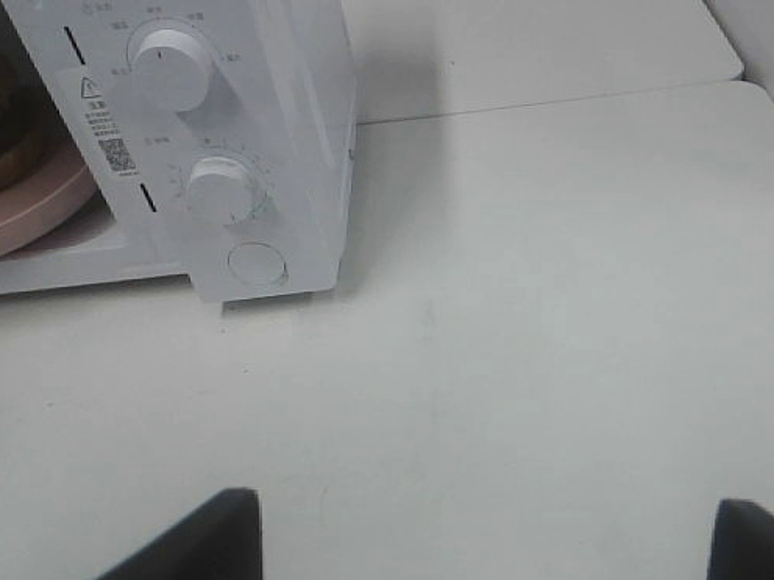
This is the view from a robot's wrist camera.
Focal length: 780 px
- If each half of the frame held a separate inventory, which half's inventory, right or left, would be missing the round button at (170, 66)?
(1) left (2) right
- (2)
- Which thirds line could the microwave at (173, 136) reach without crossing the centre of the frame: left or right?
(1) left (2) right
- (1)
